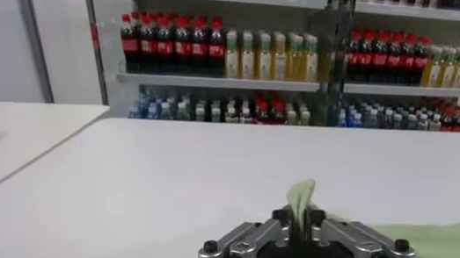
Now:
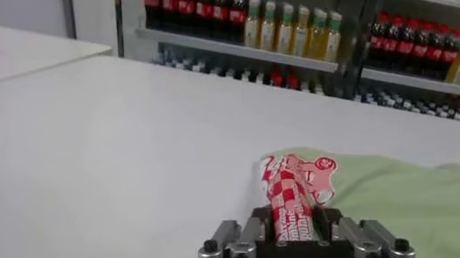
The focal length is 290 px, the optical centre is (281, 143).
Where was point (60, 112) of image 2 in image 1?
[93, 191]
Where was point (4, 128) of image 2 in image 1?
[50, 220]
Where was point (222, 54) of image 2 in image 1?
[206, 88]
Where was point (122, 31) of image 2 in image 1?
[104, 79]
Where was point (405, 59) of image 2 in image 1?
[381, 70]
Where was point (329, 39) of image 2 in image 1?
[308, 60]
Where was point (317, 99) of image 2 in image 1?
[320, 131]
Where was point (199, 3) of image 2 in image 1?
[178, 42]
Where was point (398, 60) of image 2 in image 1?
[375, 71]
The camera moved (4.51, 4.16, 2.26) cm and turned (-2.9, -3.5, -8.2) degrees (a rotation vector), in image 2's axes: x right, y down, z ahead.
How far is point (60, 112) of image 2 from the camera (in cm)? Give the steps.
Match in image 1: (93, 191)
Lens distortion: small
Corrected for the turn = (93, 191) rotated by (2.9, 3.5, 8.2) degrees = (114, 150)
Shift in x = 114 - 60 = 54 px
Pixels from centre = 114 - 281 = -167 px
Depth = (focal length · move right - pixels from centre · move ahead) / shift = (290 · 4.51 - (-167) · 2.26) / 54 = (1307.9 - (-377.42)) / 54 = 1685.32 / 54 = 31.2 cm
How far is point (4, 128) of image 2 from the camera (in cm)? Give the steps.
Match in image 1: (50, 220)
Lens distortion: small
Corrected for the turn = (50, 220) rotated by (2.9, 3.5, 8.2) degrees = (72, 171)
Shift in x = 72 - 4 = 68 px
Pixels from centre = 72 - 281 = -209 px
Depth = (focal length · move right - pixels from centre · move ahead) / shift = (290 · 4.51 - (-209) · 2.26) / 68 = (1307.9 - (-472.34)) / 68 = 1780.24 / 68 = 26.2 cm
